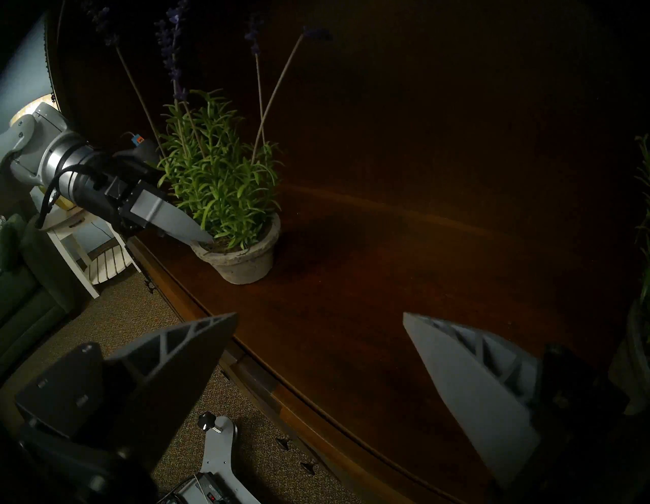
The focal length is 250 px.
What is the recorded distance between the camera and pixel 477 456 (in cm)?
12.4

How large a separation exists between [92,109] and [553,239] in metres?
0.737

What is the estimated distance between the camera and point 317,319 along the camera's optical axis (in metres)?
0.232

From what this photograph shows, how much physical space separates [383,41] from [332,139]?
0.154 metres

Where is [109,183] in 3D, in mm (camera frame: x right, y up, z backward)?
(-231, 73, -236)

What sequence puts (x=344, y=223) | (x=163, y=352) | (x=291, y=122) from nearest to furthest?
1. (x=163, y=352)
2. (x=344, y=223)
3. (x=291, y=122)

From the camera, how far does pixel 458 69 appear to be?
22.3 cm

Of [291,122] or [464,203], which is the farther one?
[291,122]

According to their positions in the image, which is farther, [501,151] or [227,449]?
[227,449]

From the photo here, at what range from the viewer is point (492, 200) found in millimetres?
274

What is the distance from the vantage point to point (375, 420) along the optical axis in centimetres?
15.6

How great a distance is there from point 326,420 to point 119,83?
618 millimetres

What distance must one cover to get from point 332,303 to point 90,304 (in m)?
2.098

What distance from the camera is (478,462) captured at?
121 mm

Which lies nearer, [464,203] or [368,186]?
[464,203]

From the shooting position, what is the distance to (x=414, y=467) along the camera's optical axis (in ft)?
0.421

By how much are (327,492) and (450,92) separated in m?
0.982

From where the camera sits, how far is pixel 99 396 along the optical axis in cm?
4.4

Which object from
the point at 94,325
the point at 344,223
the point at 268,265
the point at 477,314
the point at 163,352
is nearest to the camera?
the point at 163,352

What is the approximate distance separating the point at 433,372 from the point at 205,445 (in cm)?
95.2

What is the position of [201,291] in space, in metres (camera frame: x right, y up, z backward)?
(-0.142, -0.050, -0.287)

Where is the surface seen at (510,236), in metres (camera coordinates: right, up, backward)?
(0.232, 0.017, -0.277)

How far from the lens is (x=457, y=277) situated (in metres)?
0.244
